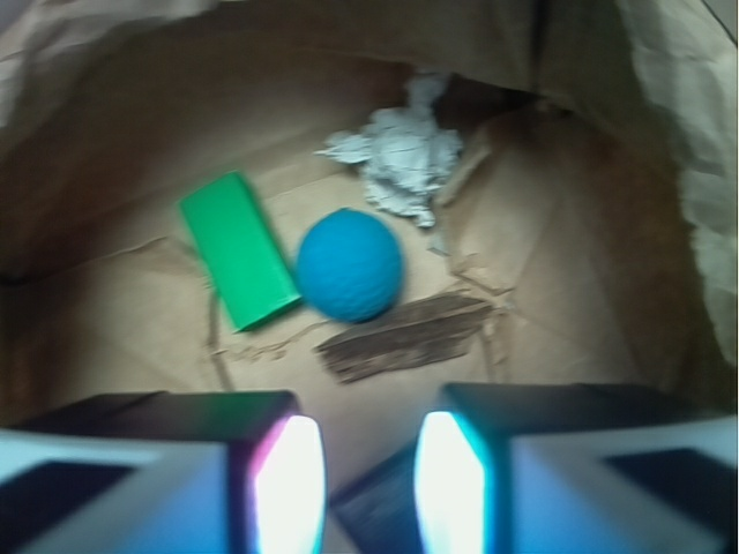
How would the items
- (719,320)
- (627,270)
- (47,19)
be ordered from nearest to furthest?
(719,320), (47,19), (627,270)

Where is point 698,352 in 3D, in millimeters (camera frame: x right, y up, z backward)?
(129, -26, -130)

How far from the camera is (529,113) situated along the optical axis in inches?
5.87

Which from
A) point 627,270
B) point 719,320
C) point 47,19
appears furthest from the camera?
point 627,270

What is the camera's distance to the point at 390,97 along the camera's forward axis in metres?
0.150

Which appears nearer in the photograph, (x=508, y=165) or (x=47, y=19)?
(x=47, y=19)

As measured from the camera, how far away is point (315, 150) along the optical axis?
17.1 centimetres

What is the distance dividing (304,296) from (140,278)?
8.9 centimetres

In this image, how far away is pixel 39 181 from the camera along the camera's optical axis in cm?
13.8

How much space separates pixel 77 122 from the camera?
0.128 m

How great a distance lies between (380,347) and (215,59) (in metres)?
0.121

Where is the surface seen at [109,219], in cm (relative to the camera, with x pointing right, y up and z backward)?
(-11.5, 3.0, -17.6)

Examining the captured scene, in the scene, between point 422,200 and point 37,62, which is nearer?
point 37,62

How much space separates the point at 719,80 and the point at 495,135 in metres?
0.102

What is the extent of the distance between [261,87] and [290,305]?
0.088 metres

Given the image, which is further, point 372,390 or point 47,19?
point 372,390

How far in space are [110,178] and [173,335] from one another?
0.245 feet

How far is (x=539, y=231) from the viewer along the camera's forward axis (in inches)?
5.98

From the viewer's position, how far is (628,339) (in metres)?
0.142

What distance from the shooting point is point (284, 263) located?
15.9cm

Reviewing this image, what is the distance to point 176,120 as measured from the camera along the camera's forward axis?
153 mm

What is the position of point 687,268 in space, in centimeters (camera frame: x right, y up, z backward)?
(12.5, 0.5, -13.1)
